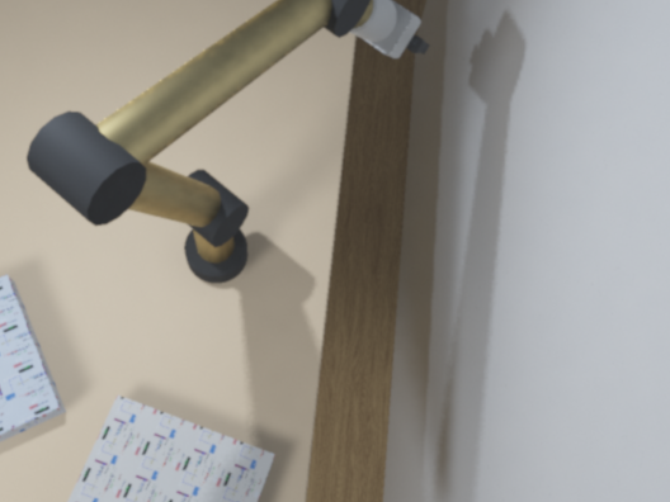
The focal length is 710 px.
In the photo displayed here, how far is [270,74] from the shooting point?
1.120 meters

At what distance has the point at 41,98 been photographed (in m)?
1.066

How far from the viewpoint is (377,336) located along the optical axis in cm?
180.7

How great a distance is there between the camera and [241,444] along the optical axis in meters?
0.872

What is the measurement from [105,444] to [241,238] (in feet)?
1.052

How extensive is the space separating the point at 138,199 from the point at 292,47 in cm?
23.1

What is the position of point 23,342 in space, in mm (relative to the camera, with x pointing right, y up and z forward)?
(-400, -118, 886)

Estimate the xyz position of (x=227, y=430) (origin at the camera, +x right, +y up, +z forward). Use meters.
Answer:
(-0.139, -0.232, 0.896)

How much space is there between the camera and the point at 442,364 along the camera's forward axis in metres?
1.211

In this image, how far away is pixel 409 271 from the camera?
171.6 cm

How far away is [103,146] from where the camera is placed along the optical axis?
56.4 cm

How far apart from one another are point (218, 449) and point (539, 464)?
1.273 feet

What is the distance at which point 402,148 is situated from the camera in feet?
6.679

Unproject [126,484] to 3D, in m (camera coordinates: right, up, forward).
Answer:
(-0.255, -0.286, 0.839)

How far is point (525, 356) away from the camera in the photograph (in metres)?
0.790
